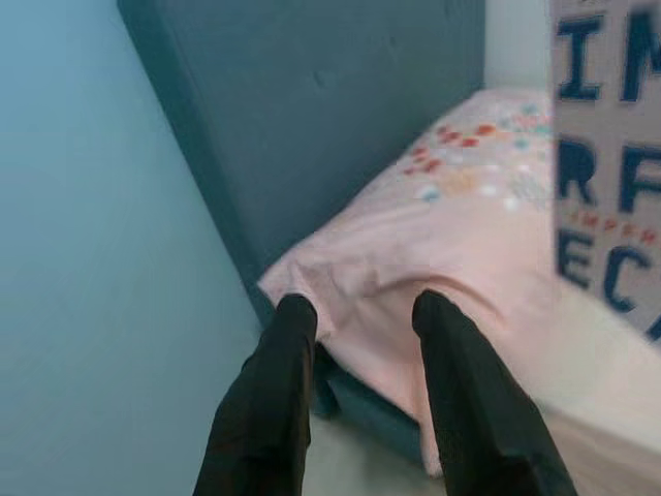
point (481, 97) camera distance: 0.77 m
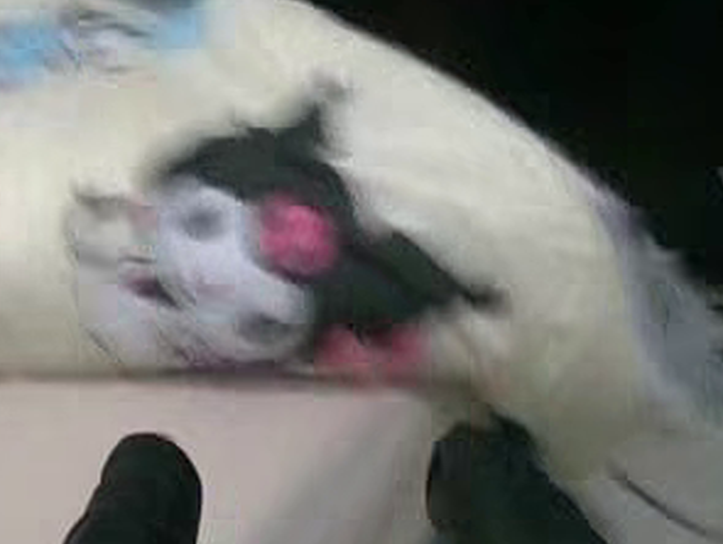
point (388, 336) camera distance: 0.57 m
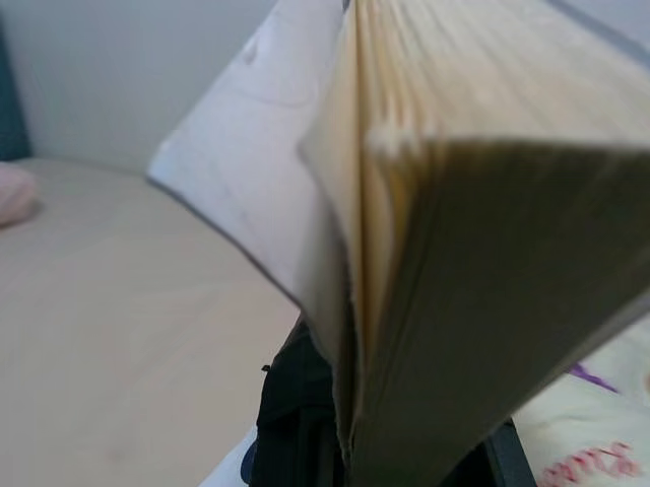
point (245, 142) camera distance: 0.07 m
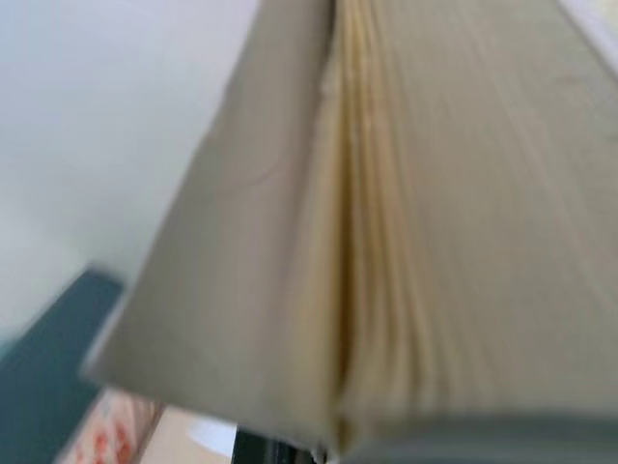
point (351, 283) camera distance: 0.09 m
